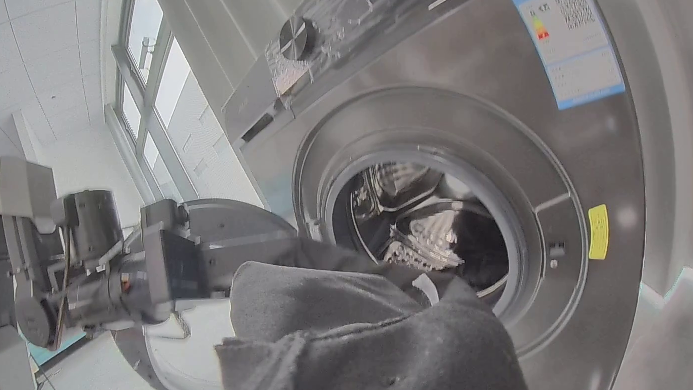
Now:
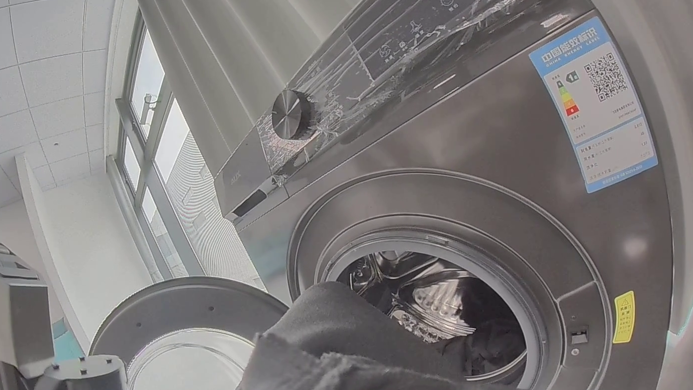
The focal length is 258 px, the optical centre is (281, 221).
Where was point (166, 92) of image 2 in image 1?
[165, 33]
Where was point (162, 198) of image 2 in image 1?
[164, 142]
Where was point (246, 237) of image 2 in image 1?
[253, 164]
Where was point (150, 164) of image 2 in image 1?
[150, 109]
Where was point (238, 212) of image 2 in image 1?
[246, 138]
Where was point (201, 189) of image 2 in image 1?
[203, 131]
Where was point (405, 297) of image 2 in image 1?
[402, 228]
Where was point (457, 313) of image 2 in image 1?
[451, 243]
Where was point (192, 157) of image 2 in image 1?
[192, 100]
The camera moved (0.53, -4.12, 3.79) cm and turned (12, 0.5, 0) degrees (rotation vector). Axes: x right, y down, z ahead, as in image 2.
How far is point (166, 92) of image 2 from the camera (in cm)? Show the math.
Match in image 1: (165, 33)
Lens distortion: too large to triangulate
Depth ≈ 186.4 cm
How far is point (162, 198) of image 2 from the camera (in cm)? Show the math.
Match in image 1: (164, 142)
Lens distortion: too large to triangulate
Depth ≈ 260.9 cm
